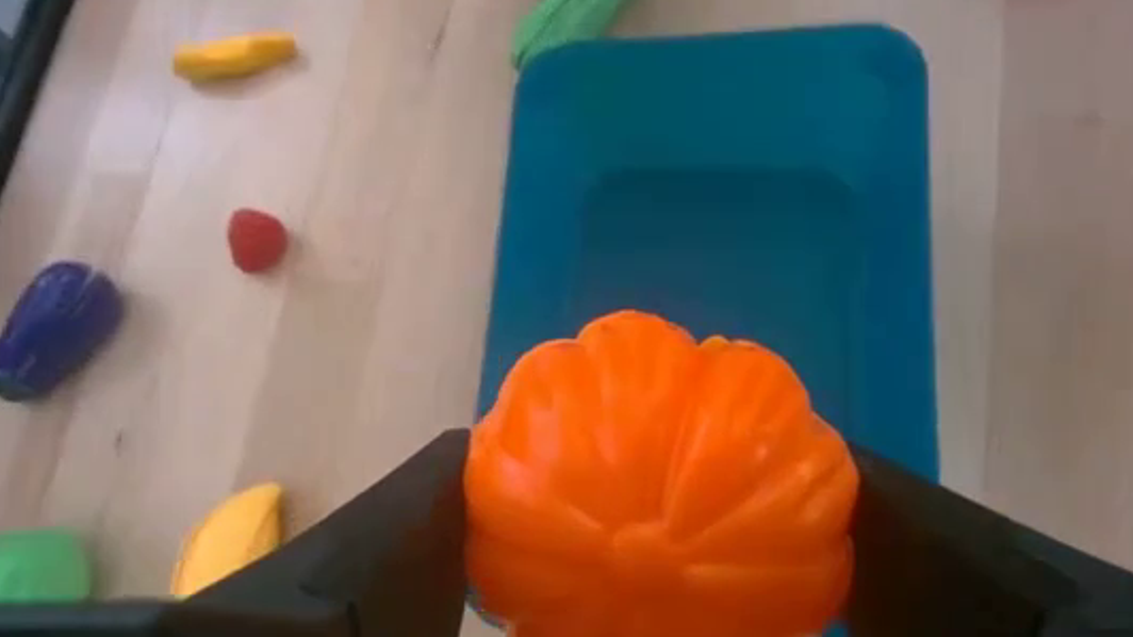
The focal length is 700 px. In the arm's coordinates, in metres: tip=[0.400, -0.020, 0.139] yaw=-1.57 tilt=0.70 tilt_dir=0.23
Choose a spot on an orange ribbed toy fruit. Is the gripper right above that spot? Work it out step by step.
Orange ribbed toy fruit: at (657, 516)
Spot straight below the gripper: (629, 481)
Offset right in the picture: about 0.006 m
Offset up in the picture: about -0.008 m
Picture right, in the arm's axes = (cos(yaw), sin(yaw)) = (cos(-1.57), sin(-1.57)) = (0.001, -1.000)
Picture up, in the arm's axes = (-sin(yaw), cos(yaw)) = (1.000, 0.001)
Move = offset right * picture right + offset up * picture up = 0.006 * (0.001, -1.000) + (-0.008) * (1.000, 0.001) = (-0.008, -0.006) m
New position = tip + move = (0.400, -0.020) + (-0.008, -0.006) = (0.392, -0.026) m
Length of the move = sqrt((-0.008)^2 + (-0.006)^2) = 0.010 m
Lined up (within 0.02 m)? 0.010 < 0.02, so yes
